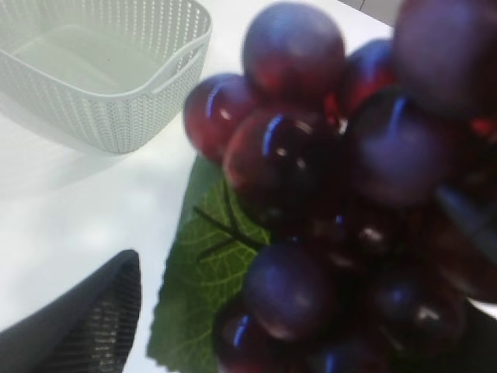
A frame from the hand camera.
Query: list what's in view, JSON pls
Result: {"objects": ["bunch of dark red-purple grapes", "green leaf", "pale perforated basket", "white surface", "dark gripper fingers"]}
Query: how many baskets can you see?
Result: There is one basket.
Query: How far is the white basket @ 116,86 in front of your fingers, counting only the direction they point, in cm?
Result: 29.7 centimeters
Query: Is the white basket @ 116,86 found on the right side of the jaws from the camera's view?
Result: No
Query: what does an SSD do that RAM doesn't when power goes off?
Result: An SSD keeps its data without power, while RAM loses it.
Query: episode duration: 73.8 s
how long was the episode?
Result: The episode lasted 73.8 s.
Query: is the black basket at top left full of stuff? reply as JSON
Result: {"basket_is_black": false, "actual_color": "white / pale grey-green", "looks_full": false}
